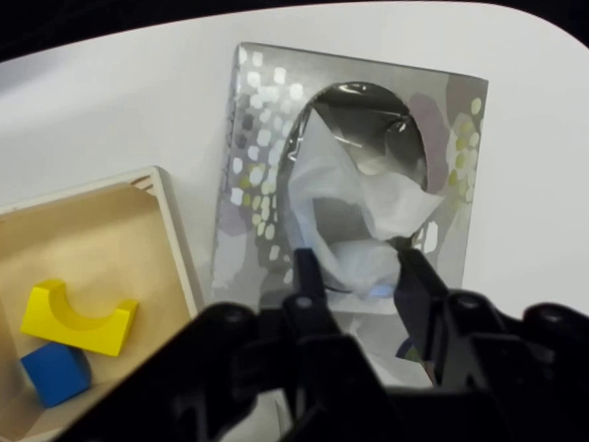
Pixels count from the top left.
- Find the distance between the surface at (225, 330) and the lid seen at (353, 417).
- I don't see the lid anywhere in the frame.
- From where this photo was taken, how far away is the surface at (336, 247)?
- 0.186m
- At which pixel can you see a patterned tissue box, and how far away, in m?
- (258, 211), 0.203m
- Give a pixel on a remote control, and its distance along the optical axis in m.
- I can't tell, because I don't see any remote control.
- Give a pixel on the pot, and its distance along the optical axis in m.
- I'd need a view that shows the pot, and this one doesn't.
